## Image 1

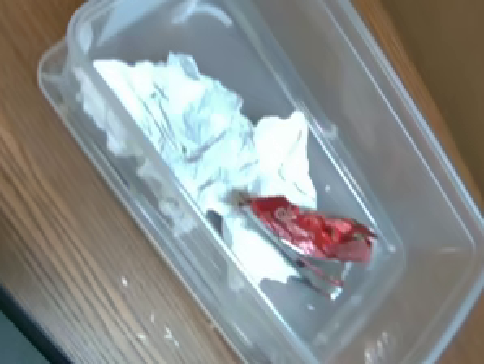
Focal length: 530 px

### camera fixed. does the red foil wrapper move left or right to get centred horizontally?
left

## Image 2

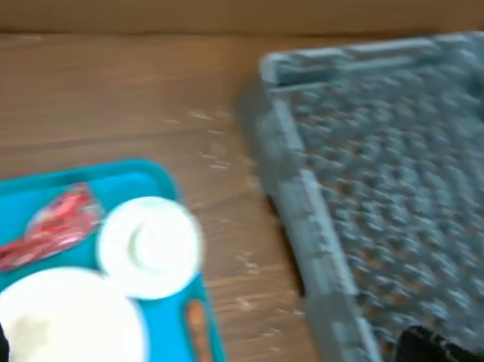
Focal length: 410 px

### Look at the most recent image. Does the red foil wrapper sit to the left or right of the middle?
left

